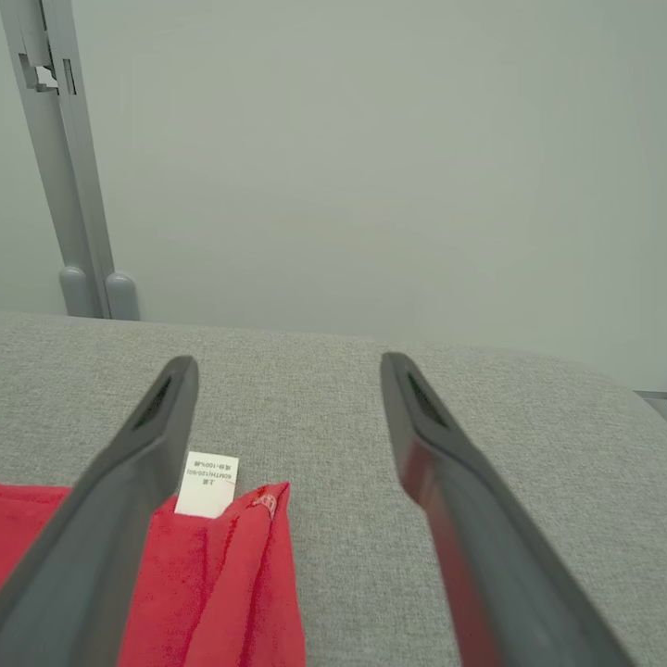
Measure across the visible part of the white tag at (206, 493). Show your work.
Real span ~ 3.2 cm
Edges: (203, 517), (211, 454)
Span in pixels = sqrt((211 - 203)**2 + (517 - 454)**2) = 64 px
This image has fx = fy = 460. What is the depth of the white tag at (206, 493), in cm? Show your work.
Distance = focal length * real span / span in pixels = 460 * 3.2 / 64 = 23.0 cm
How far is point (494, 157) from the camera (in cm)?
53.6
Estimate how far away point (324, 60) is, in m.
0.48
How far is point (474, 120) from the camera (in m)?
0.51
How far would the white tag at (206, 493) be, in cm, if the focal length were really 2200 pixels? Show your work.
Distance = focal length * real span / span in pixels = 2200 * 3.2 / 64 = 110.0 cm
